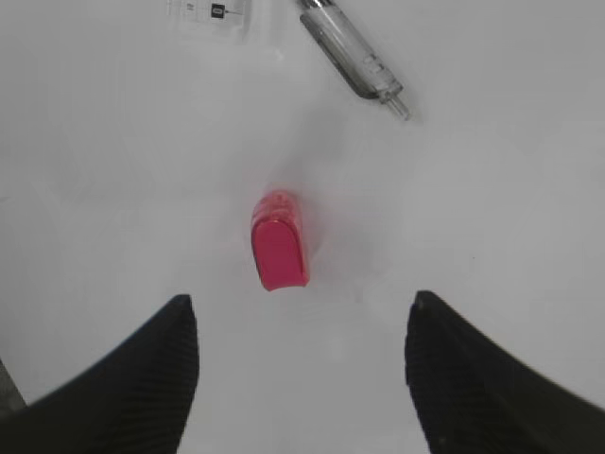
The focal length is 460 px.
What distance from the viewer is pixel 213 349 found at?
227 mm

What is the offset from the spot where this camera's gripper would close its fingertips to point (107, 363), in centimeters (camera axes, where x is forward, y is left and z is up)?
(-3.7, 3.4, -0.2)

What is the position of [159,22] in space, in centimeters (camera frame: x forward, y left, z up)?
(19.2, 5.9, 7.7)

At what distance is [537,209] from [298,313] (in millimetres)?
118

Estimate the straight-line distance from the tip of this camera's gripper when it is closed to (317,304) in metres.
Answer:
0.10

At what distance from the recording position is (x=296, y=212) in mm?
189

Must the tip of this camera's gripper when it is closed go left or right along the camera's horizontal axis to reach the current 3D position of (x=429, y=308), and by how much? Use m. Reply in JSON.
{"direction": "right", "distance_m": 0.030}

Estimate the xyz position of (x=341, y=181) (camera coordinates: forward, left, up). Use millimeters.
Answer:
(206, -17, 13)

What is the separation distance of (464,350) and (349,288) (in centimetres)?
13.1

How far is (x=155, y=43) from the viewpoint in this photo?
194 millimetres

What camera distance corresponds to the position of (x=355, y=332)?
22.3cm

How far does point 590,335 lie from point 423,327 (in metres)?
0.16

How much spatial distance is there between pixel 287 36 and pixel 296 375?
0.518 ft

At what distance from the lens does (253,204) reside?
209mm

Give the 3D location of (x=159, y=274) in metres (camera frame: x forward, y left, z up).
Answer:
(0.219, 0.068, -0.031)

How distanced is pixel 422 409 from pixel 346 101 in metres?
0.13

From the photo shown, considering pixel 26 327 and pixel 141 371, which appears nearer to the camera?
pixel 141 371

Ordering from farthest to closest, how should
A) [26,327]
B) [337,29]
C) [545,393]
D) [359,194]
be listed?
1. [26,327]
2. [359,194]
3. [337,29]
4. [545,393]

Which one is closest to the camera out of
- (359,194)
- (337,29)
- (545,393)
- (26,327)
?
(545,393)

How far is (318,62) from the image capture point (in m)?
0.19

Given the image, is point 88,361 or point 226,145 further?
point 88,361

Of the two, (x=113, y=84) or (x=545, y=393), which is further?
(x=113, y=84)

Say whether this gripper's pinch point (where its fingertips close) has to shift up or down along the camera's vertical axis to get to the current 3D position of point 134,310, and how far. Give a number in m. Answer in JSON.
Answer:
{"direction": "down", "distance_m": 0.023}

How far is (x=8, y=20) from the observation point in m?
0.19

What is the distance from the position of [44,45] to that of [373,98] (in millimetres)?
139

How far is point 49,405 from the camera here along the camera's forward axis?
71mm

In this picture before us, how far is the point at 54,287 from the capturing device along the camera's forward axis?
222 mm
